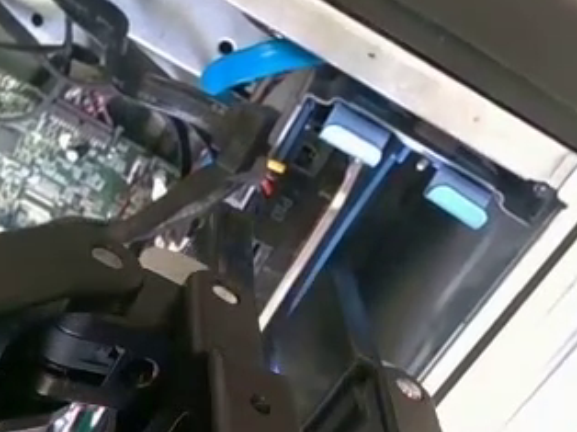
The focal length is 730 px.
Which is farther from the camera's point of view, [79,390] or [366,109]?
[366,109]

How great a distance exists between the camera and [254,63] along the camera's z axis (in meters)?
0.179

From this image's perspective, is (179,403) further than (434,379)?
No

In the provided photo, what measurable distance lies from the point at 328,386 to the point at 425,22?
0.284ft

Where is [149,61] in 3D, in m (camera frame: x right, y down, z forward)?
(-0.046, -0.050, 0.244)

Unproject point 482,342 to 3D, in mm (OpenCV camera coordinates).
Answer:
(52, 34, 194)

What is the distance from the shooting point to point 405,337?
0.240 meters

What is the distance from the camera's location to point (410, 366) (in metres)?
0.223

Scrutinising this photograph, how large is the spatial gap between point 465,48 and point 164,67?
11.5 centimetres

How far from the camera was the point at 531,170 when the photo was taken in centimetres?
17.6

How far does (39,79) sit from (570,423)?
32.0 centimetres

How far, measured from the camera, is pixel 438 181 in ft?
0.626

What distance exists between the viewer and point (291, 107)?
19.3 cm

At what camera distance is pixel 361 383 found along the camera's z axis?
121mm

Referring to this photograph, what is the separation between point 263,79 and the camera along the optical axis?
0.199 m

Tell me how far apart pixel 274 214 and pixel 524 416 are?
248 millimetres

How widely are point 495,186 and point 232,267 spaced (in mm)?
87

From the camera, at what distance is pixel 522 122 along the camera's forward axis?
17.2 cm

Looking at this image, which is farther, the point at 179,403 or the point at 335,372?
the point at 335,372

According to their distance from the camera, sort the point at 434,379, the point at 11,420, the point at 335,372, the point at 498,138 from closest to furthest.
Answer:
1. the point at 11,420
2. the point at 335,372
3. the point at 498,138
4. the point at 434,379

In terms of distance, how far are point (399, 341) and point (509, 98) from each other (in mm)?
101

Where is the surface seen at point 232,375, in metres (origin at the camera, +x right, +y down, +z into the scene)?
(-0.007, 0.021, 0.093)

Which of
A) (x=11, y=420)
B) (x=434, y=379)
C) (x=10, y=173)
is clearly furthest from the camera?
(x=10, y=173)
